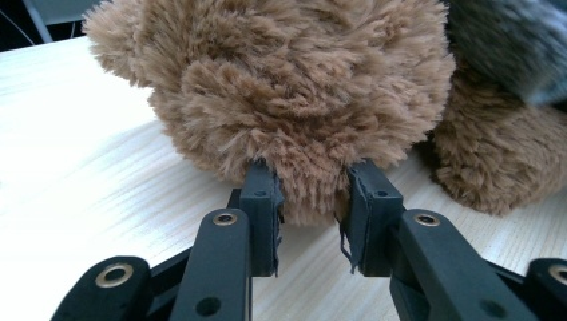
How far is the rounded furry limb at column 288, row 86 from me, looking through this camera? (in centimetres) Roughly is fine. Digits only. 8
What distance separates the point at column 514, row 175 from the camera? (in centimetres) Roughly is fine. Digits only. 14
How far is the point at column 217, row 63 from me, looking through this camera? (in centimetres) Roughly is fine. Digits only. 8
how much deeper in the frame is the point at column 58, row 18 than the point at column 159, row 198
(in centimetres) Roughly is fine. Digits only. 131
